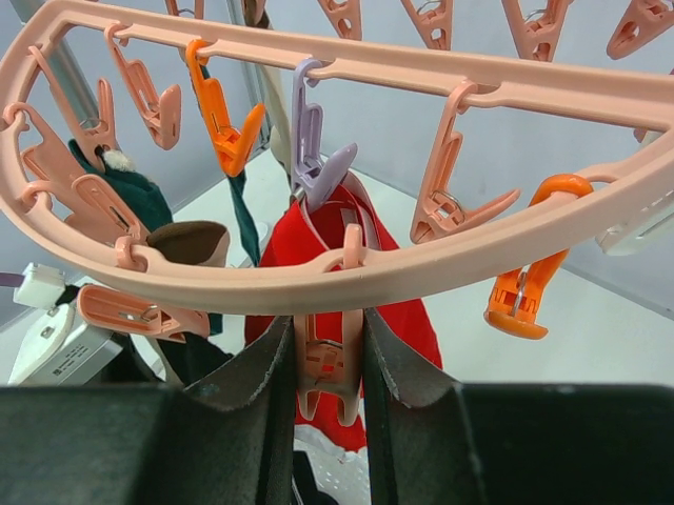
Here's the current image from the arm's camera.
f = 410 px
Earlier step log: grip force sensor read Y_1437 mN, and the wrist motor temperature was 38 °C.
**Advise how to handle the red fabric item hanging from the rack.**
Support the fabric and squeeze its clip open before pulling it free, so it doesn't snag.

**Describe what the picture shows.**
A black gripper is at a peach-coloured plastic hanging rack with peach, orange and lavender clips, with red and dark green fabric items hanging from it against a pale background.

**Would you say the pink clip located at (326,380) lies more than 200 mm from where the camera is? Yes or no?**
no

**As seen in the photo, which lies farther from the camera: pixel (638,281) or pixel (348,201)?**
pixel (638,281)

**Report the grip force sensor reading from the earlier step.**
Y_1437 mN

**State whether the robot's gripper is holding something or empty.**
holding something

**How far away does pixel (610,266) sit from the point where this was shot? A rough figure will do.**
579 mm

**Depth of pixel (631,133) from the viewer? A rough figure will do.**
467 mm

